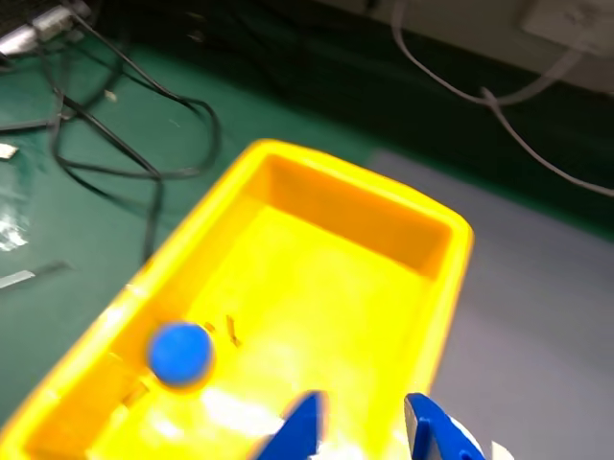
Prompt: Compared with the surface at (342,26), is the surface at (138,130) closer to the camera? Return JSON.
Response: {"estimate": true}

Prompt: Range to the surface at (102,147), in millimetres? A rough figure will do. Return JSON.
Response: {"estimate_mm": 296}

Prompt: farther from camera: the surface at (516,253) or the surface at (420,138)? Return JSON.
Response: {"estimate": "surface at (420,138)"}

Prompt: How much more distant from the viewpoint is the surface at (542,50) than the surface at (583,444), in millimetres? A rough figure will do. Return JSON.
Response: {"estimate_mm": 169}

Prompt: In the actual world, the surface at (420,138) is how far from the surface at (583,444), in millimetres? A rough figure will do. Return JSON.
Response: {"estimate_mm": 265}

